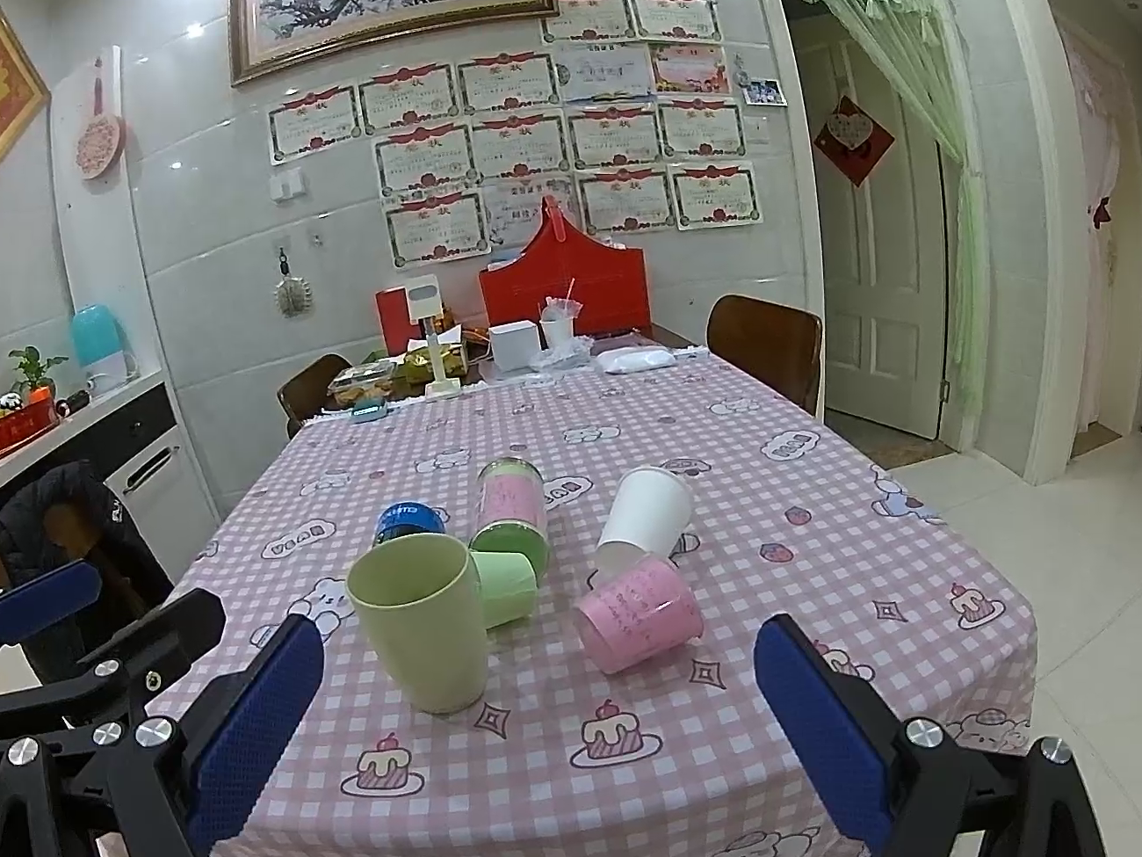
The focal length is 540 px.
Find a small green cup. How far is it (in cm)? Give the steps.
Pixel: (504, 584)
Opposite edges: (501, 553), (514, 622)
Size in the image = √((514 - 501)² + (622 - 553)²) = 70 px
Real size ≈ 5.3 cm
Distance from the camera = focal length × real size / size in the image = 540 × 5.3 / 70 = 40.9 cm
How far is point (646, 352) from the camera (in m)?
1.003
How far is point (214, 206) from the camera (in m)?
1.273
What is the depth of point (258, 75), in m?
1.111
